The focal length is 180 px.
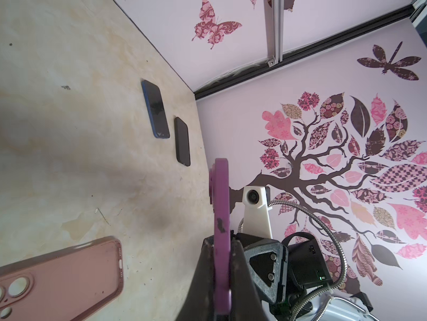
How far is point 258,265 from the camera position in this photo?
9.08 inches

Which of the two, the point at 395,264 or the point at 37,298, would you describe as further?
the point at 395,264

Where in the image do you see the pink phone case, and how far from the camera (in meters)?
[51, 277], 0.211 meters

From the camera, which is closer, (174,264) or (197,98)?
(174,264)

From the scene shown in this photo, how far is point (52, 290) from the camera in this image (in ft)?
0.689

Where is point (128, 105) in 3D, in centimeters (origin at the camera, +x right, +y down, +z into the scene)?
(-18.7, -11.4, 39.8)

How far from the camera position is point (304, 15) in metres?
0.630

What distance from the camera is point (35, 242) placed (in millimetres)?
206

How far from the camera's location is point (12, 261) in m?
0.187

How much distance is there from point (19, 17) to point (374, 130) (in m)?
0.976

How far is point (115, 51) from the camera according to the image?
0.398 metres

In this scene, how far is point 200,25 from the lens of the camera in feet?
1.996

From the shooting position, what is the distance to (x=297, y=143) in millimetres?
752

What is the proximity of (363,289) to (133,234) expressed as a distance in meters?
0.777

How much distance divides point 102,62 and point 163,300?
451 millimetres

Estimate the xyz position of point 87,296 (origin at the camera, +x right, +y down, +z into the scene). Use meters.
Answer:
(-0.161, 0.161, 0.241)

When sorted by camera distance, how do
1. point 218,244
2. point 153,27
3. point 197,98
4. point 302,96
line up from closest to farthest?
point 218,244 < point 153,27 < point 302,96 < point 197,98

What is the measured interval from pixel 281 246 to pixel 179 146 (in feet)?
1.347
